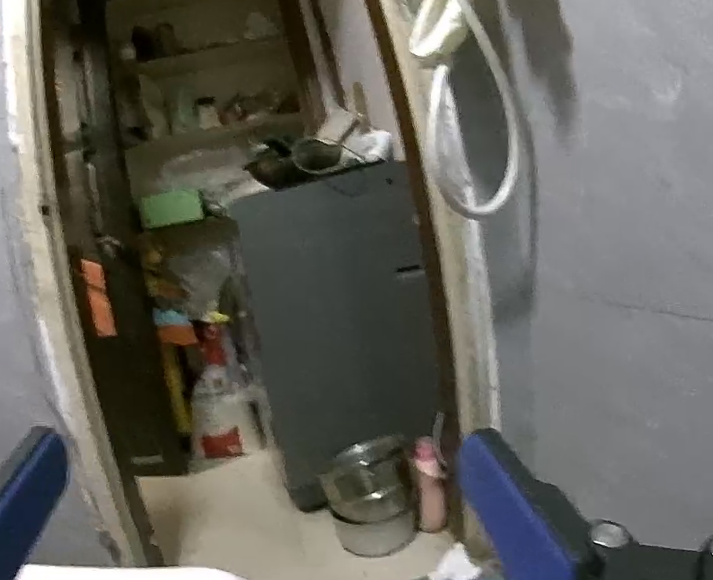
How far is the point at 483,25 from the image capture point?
754 mm

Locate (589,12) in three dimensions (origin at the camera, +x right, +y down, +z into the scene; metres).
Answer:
(0.338, -0.366, 0.523)

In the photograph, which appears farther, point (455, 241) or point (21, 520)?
point (455, 241)

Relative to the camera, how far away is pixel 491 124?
2.632 ft

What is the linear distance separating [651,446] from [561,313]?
283mm

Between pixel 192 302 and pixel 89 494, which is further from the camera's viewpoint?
pixel 192 302

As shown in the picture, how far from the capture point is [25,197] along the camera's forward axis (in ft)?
2.130

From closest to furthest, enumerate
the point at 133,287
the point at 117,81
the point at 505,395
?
the point at 505,395
the point at 133,287
the point at 117,81

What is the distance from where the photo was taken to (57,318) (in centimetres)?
68.0

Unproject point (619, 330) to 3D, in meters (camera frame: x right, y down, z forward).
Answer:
(0.394, 0.057, 0.636)

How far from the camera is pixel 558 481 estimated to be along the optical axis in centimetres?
82.3

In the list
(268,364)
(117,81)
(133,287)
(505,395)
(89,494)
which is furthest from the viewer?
(117,81)

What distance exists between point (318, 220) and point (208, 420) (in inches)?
35.25

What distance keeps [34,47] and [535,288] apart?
1.020 meters

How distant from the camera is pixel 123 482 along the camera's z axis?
789 mm

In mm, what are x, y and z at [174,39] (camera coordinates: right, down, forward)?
(-773, -1146, 1862)

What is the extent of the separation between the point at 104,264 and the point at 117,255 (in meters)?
0.052

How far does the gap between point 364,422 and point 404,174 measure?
25.26 inches

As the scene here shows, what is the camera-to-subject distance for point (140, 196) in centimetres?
183.3

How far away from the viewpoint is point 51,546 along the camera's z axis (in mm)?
684

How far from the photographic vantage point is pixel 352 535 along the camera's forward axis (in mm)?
998

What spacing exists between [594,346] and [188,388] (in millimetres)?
1418

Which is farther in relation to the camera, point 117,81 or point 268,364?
point 117,81
